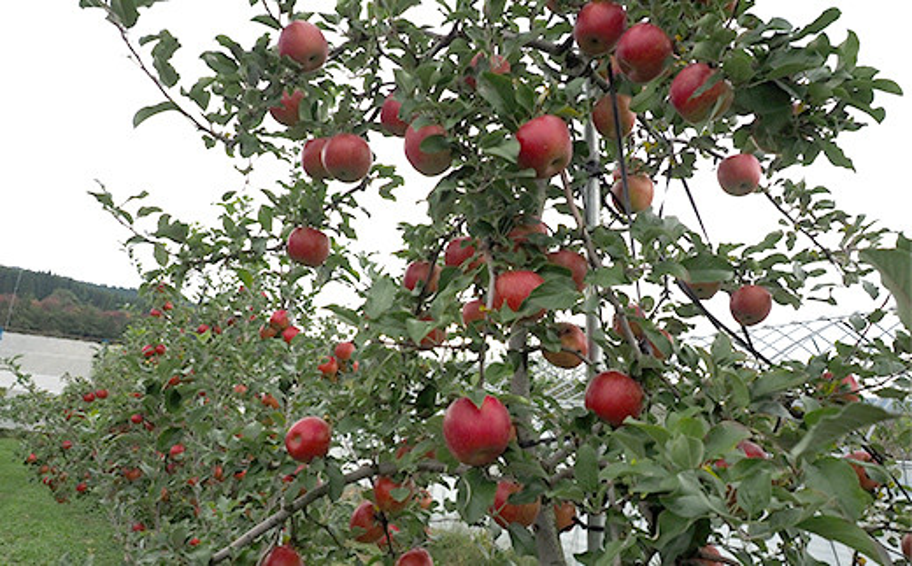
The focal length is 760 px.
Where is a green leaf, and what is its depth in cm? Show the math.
Position in the image: (839, 428)
Edge pixels: (791, 451), (883, 409)
Apparent span = √((883 - 791)² + (451 - 409)²) = 101 px
Physical span ≈ 9.0 cm
Distance = focal length · physical span / apparent span = 760 · 9.0 / 101 = 67.7 cm
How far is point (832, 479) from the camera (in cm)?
97.6
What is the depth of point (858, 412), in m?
0.664
